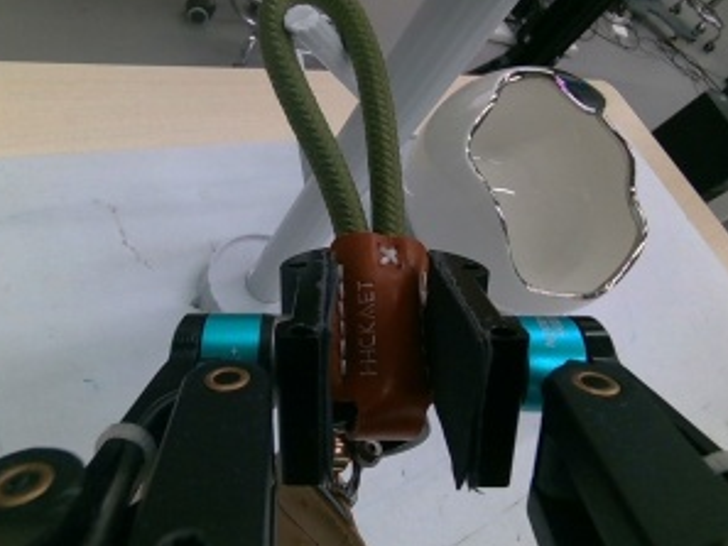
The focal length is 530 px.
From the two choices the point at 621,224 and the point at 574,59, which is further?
the point at 574,59

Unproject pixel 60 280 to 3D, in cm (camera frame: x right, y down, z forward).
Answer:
(-13.2, 0.3, 22.2)

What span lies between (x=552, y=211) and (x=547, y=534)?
0.29 metres

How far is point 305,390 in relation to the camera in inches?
3.01

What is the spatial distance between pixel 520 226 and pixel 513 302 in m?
0.09

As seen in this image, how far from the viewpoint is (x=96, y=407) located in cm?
20.5

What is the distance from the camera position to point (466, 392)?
80mm

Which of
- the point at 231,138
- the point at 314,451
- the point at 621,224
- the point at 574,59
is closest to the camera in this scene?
the point at 314,451

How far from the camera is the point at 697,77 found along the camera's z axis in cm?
305.3

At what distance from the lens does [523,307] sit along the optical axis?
27.8 cm

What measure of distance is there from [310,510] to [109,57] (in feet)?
4.27

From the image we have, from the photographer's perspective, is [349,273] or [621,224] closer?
[349,273]

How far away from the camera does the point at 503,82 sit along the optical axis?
26.8 cm

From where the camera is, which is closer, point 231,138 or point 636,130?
point 231,138

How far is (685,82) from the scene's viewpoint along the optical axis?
9.512ft

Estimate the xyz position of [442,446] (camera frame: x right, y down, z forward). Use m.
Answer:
(0.040, 0.089, 0.276)

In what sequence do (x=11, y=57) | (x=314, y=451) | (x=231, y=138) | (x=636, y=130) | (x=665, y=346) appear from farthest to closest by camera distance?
(x=11, y=57) > (x=636, y=130) > (x=665, y=346) > (x=231, y=138) > (x=314, y=451)

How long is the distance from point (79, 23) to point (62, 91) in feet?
3.57

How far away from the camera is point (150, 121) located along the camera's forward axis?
1.018ft

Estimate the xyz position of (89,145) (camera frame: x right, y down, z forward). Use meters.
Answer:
(-0.151, -0.070, 0.281)

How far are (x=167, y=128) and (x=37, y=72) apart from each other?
0.08 meters

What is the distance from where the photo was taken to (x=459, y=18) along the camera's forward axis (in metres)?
0.14
